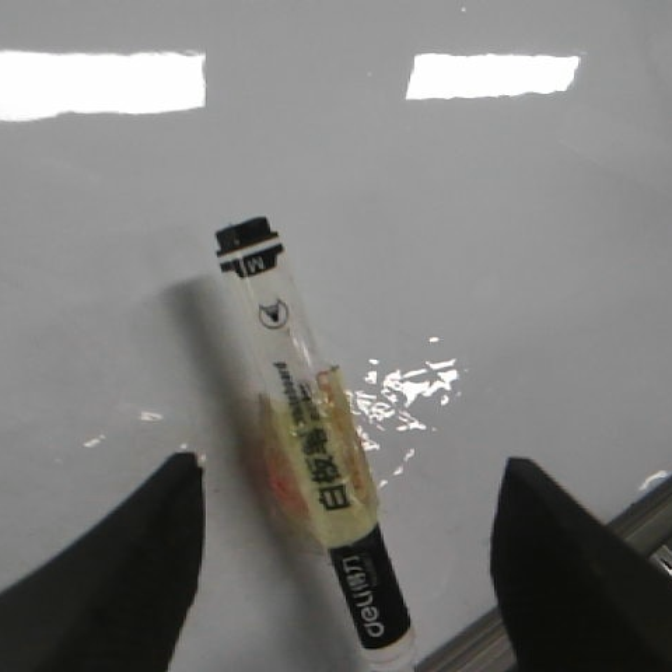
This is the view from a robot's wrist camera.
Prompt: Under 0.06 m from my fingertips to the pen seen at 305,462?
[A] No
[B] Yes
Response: [B] Yes

